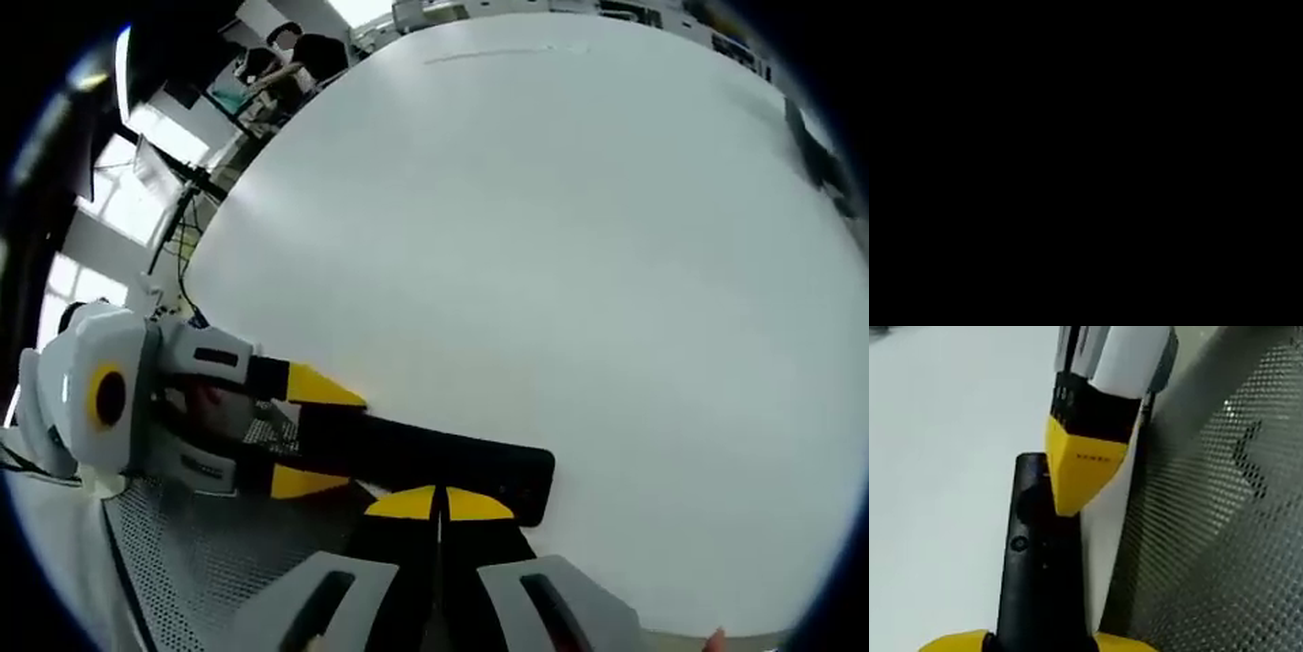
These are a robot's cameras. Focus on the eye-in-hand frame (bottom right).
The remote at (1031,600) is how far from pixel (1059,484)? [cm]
about 4.8 cm

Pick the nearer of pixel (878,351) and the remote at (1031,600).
the remote at (1031,600)

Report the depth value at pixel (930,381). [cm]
about 27.5 cm

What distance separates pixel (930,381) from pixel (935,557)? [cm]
about 21.5 cm

